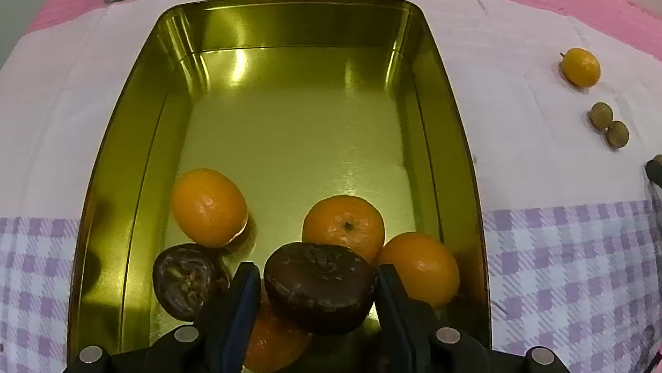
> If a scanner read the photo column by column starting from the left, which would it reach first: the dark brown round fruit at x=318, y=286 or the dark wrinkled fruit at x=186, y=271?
The dark wrinkled fruit.
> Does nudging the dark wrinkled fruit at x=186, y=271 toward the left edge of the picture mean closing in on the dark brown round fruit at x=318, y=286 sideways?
No.
